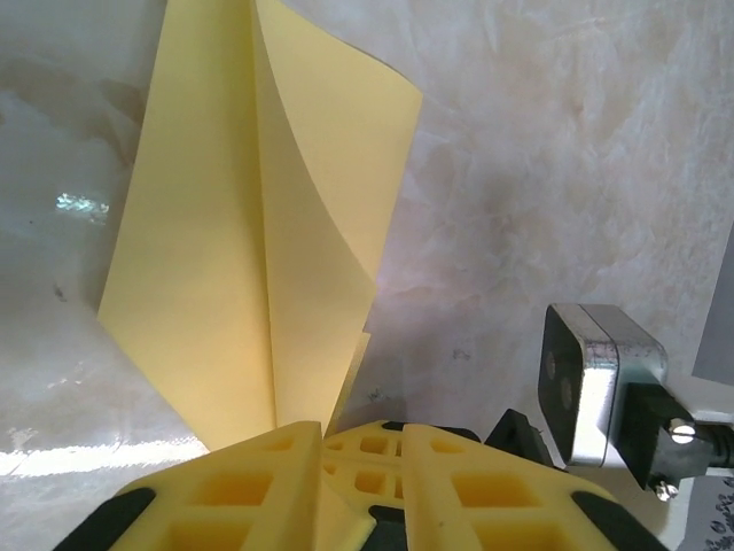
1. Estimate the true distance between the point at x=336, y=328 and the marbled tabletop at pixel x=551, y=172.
I'd say 15.9 cm.
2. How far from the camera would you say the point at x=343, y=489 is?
About 13.7 cm.
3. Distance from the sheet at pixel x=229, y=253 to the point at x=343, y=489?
Estimated: 8.1 cm.
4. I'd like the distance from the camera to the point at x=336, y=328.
It's about 16.8 cm away.
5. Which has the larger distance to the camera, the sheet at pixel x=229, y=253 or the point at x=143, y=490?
The sheet at pixel x=229, y=253 is farther.
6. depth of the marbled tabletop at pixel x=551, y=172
Maybe 24.8 cm.
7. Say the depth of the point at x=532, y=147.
Estimated at 23.2 cm.
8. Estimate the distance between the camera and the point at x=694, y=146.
It's 38.0 cm away.
